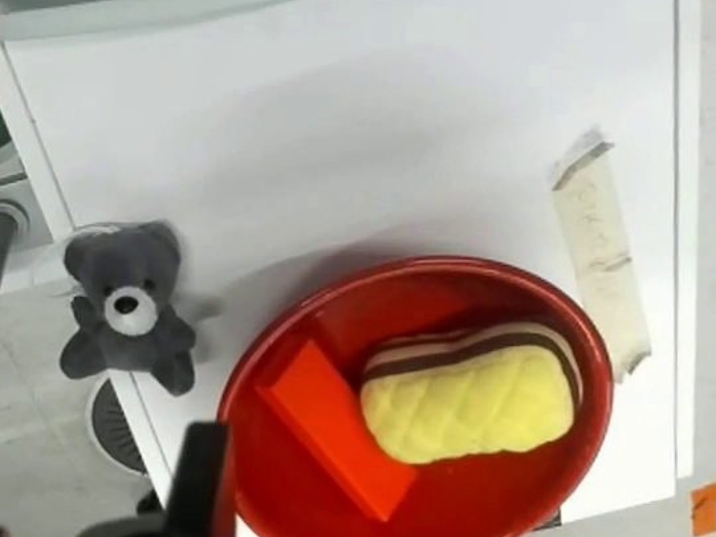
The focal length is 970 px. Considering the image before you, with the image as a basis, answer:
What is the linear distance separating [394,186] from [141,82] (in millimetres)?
105

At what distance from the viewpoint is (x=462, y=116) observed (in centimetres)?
38.1

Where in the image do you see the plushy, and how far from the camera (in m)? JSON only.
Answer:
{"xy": [467, 409], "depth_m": 0.378}

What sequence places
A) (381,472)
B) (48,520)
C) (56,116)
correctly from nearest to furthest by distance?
1. (56,116)
2. (381,472)
3. (48,520)

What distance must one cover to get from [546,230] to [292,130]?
0.116 m

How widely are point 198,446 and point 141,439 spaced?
304 millimetres

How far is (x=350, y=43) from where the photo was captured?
361mm

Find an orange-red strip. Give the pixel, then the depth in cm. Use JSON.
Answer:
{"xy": [336, 431], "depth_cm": 40.5}

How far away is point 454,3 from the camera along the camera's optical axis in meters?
0.360

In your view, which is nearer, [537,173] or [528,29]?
[528,29]

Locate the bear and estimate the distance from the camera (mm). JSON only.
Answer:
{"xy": [129, 300], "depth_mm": 354}

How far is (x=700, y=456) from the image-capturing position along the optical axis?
64.37 inches

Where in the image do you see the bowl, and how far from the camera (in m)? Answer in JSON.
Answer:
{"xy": [488, 517], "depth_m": 0.415}

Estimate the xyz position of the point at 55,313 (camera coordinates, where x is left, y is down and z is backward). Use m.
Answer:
(0.442, 0.066, -1.404)

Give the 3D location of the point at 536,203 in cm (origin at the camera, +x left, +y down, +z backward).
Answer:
(-7.3, -2.6, -40.4)

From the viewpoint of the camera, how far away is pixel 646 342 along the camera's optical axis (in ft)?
1.460

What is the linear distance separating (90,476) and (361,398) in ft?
4.125

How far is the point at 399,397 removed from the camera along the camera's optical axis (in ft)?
1.279

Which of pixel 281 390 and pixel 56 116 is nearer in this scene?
pixel 56 116

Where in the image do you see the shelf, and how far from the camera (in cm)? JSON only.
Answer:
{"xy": [330, 133], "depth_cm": 37.6}

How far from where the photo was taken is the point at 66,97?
1.161 ft

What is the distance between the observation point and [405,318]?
42.0cm
